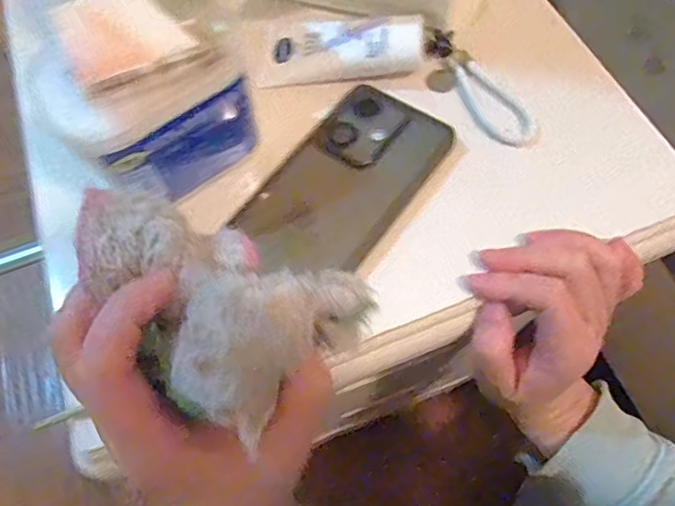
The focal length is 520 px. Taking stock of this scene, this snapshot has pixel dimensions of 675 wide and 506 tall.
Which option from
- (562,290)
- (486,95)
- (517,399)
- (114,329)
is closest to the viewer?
(114,329)

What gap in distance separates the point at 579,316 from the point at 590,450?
0.355 ft

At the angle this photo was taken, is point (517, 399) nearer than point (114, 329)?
No

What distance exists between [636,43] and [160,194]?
0.475m

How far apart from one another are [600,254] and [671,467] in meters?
0.157

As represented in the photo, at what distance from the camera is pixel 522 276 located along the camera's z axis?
0.282 metres

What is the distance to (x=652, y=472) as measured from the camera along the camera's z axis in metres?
0.323

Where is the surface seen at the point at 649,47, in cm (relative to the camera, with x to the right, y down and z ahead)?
(29.6, -19.5, 50.0)

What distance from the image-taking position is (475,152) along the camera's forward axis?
333 millimetres

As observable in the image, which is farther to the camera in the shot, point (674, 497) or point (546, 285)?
point (674, 497)

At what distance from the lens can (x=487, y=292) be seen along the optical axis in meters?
0.286

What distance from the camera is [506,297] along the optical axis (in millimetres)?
283

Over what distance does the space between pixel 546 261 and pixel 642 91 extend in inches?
13.92

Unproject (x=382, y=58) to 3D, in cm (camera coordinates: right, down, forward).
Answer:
(2.9, -12.7, 34.2)

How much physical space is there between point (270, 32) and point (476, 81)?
0.498ft

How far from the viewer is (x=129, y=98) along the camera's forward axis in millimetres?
249

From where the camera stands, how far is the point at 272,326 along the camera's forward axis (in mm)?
182

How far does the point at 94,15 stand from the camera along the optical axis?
0.246m

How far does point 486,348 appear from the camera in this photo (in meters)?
0.295

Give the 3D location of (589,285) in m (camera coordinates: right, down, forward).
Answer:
(0.136, 0.017, 0.282)

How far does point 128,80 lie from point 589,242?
0.250 metres

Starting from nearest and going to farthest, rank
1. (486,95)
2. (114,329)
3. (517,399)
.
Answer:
(114,329), (517,399), (486,95)

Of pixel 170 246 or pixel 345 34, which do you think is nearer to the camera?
pixel 170 246
